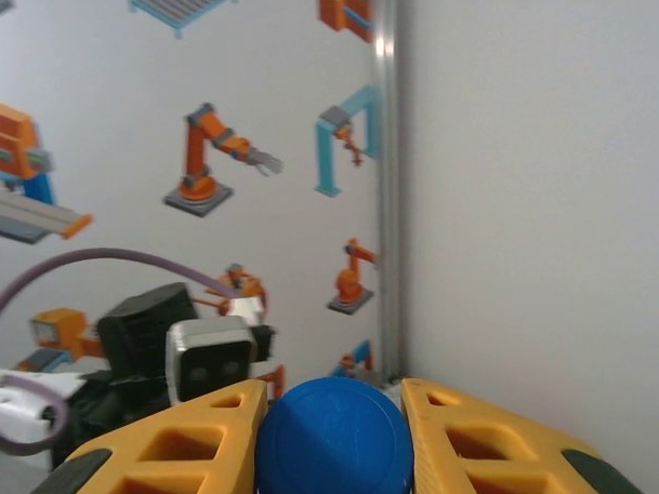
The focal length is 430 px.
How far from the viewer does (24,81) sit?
61.0 cm

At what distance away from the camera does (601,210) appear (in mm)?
606

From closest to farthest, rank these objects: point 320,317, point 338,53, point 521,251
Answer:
point 521,251
point 338,53
point 320,317

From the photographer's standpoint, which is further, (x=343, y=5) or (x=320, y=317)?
(x=320, y=317)

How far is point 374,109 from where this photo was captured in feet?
2.95

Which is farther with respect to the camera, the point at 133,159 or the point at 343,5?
the point at 343,5

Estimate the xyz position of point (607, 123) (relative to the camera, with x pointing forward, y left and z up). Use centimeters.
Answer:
(57.9, -38.3, 17.0)

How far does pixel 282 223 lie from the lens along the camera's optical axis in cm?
86.3

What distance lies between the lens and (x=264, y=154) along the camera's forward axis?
2.659 feet

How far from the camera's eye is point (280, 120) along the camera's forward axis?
81.0 centimetres

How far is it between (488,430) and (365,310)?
3.150 ft

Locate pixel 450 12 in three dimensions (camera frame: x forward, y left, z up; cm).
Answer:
(78.7, -22.6, 43.8)

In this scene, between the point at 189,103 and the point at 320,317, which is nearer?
the point at 189,103

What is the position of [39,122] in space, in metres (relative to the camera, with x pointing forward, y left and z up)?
(0.629, 0.430, 0.185)

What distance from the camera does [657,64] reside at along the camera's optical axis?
517 mm

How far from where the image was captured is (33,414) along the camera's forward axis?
1.029ft

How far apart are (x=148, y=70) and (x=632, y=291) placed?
79.8 cm

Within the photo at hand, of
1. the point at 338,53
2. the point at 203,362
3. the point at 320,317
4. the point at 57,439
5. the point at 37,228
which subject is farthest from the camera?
the point at 320,317

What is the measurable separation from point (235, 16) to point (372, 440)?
800 millimetres

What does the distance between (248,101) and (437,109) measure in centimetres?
37.8

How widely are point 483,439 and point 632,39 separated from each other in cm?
66.4

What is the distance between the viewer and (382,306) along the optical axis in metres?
1.04

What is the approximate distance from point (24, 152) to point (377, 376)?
2.860 ft
